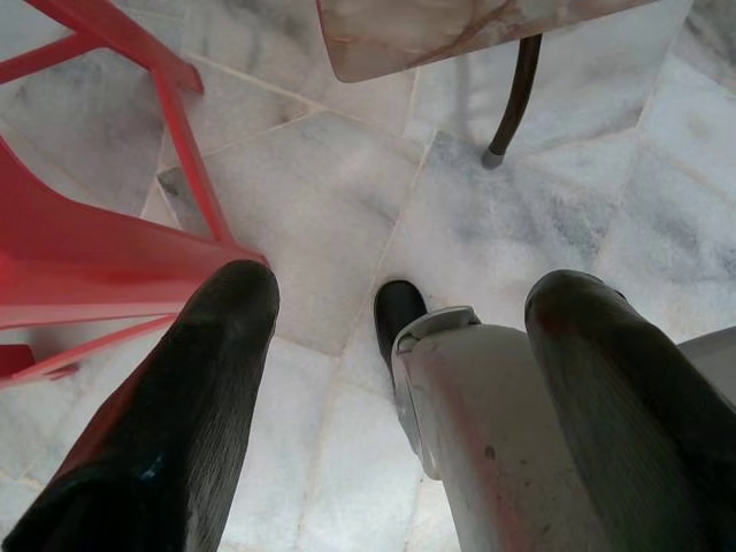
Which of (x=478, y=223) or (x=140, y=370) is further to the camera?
(x=478, y=223)

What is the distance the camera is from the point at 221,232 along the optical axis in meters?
0.53

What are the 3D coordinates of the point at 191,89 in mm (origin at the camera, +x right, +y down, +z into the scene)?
(-231, -251, 609)

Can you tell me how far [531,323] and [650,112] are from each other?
691 millimetres

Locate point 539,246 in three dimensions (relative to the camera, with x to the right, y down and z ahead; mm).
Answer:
(237, -46, 641)

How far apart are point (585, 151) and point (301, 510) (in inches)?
24.68

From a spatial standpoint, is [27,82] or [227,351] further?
[27,82]

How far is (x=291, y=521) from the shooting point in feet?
2.08

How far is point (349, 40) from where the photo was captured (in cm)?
30.1

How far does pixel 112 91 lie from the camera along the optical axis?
2.050 ft

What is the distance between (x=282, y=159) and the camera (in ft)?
2.06

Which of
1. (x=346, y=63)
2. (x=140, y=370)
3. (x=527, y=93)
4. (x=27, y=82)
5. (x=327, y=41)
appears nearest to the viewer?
(x=140, y=370)

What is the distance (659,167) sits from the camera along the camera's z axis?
643 mm

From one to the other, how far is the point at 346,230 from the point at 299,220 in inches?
2.56

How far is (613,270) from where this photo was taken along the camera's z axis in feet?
2.12

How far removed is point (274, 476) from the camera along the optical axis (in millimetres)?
633

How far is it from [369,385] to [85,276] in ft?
1.36
